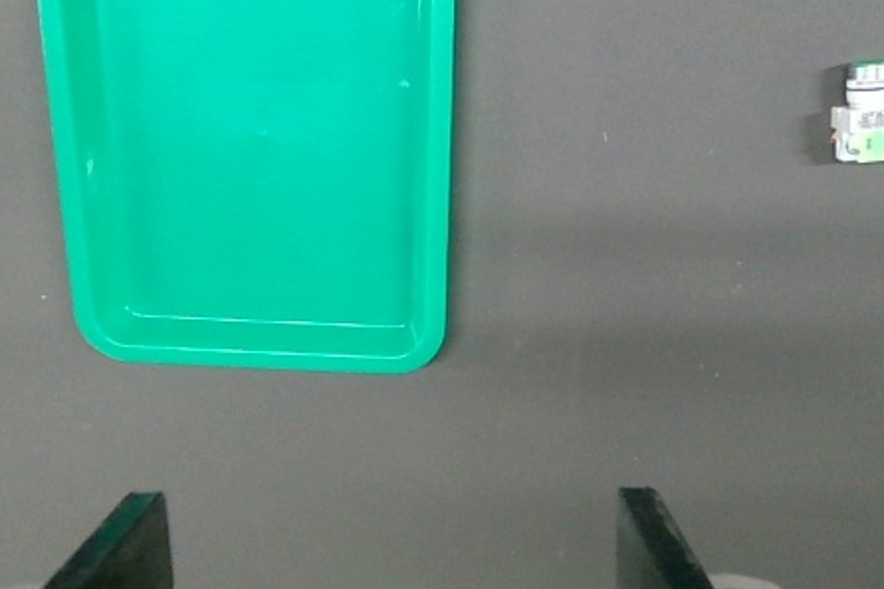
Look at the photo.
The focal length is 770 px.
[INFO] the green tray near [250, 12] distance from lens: 505 mm
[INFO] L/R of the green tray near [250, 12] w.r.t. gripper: Left
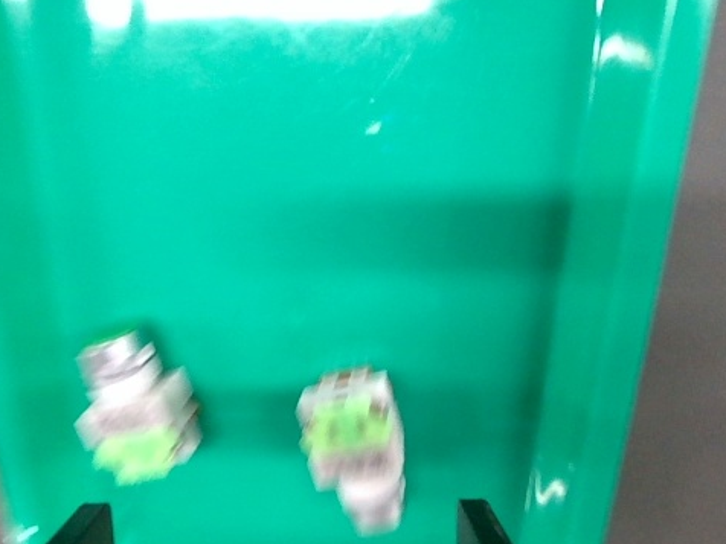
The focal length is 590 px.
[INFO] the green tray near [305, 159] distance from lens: 229 mm
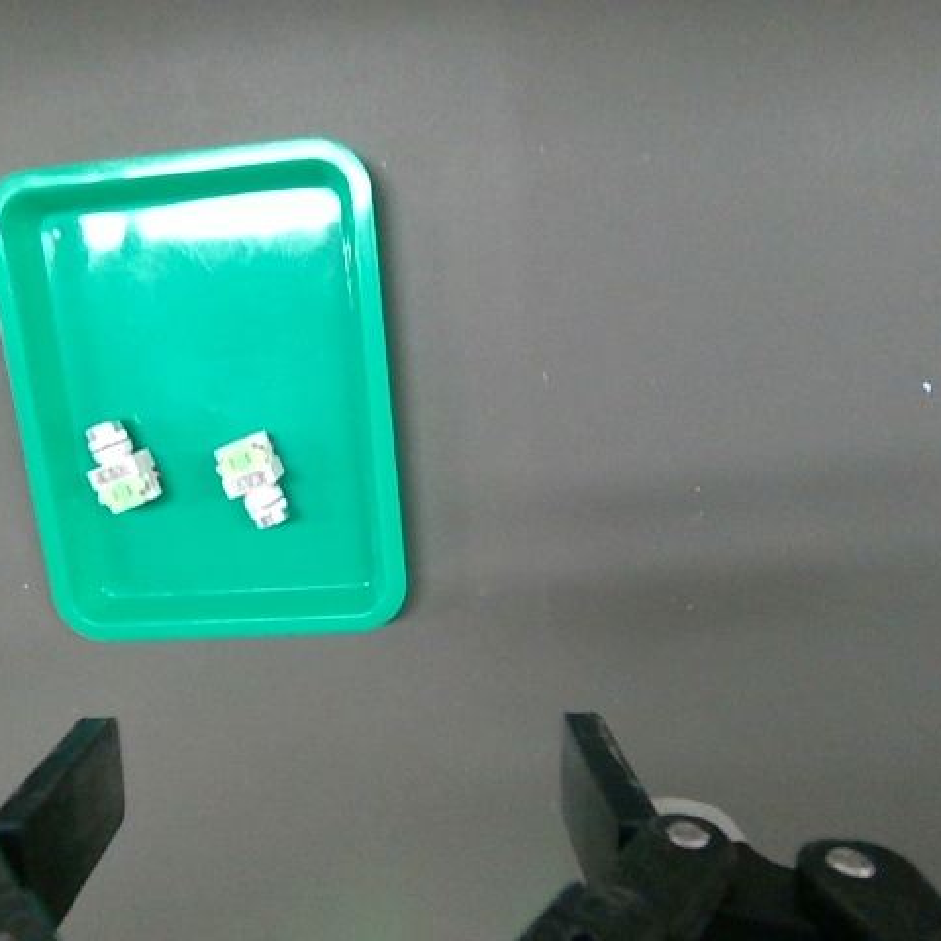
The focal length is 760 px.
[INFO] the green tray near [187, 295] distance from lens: 527 mm
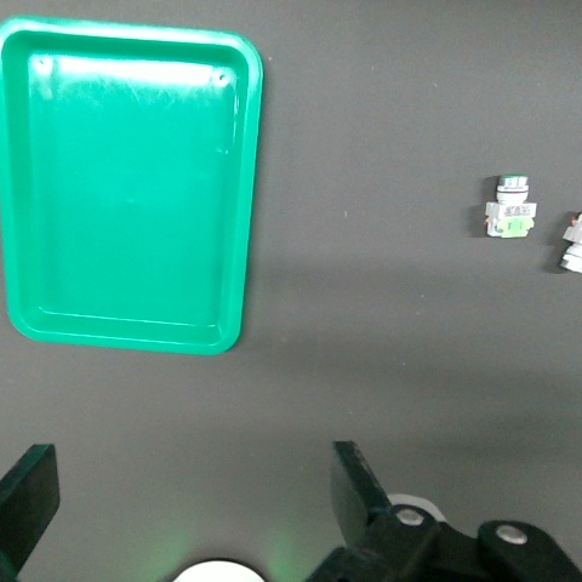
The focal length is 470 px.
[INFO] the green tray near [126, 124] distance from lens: 486 mm
